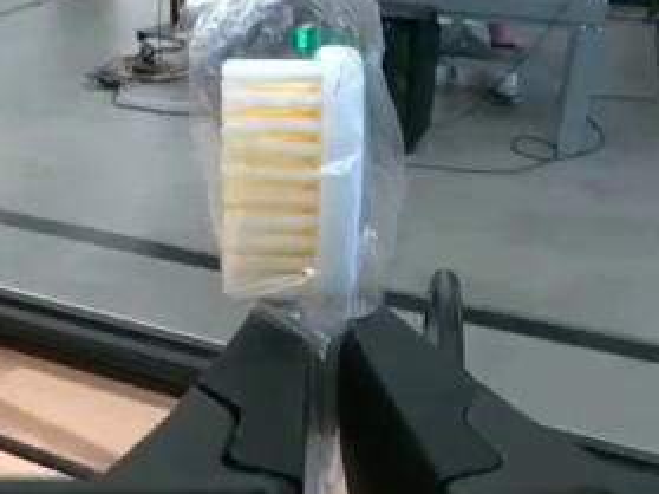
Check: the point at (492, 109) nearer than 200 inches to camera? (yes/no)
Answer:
yes
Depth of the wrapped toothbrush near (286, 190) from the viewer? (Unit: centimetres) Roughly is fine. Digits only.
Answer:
8
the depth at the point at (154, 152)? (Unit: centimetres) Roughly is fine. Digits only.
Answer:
272
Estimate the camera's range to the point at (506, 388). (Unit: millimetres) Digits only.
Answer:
1716
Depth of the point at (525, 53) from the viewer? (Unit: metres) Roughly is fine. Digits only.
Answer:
3.33
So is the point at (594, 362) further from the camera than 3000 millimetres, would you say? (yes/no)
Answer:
no
